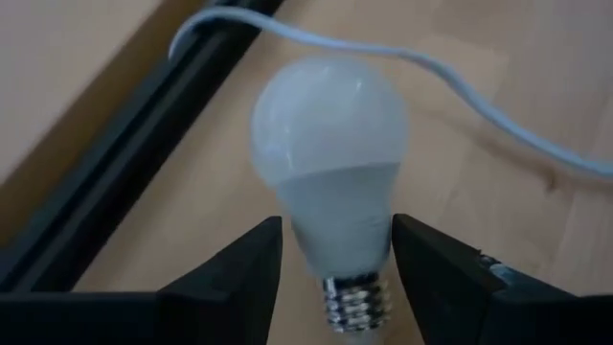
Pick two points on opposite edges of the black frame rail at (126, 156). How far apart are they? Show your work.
Physical span ≈ 3.0 cm
Opposite edges: (101, 136), (152, 178)
Apparent span = √((152 - 101)² + (178 - 136)²) = 66 px
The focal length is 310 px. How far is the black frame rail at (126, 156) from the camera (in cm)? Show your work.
Depth = focal length · physical span / apparent span = 310 · 3.0 / 66 = 14.1 cm
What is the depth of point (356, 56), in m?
0.162
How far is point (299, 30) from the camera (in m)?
0.171
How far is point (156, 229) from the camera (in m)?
0.141
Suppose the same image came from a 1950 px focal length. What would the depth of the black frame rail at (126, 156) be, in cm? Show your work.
Depth = focal length · physical span / apparent span = 1950 · 3.0 / 66 = 88.6 cm
